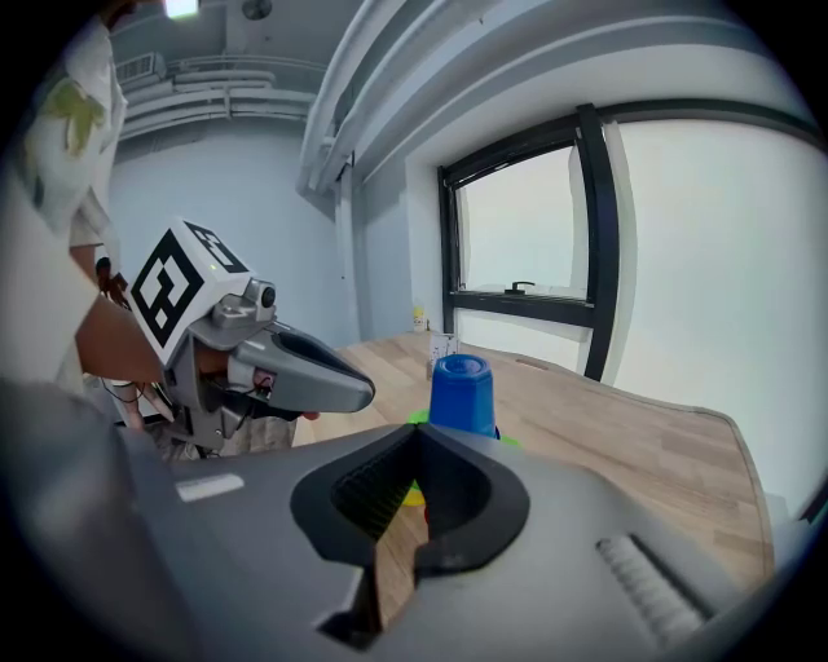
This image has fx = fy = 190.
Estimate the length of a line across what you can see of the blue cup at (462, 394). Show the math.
True span ≈ 4.8 cm
Edge pixels: (431, 392), (492, 397)
Apparent span = √((492 - 431)² + (397 - 392)²) = 61 px
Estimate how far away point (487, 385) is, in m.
0.137
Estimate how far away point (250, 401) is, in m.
0.117
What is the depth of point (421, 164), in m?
1.029
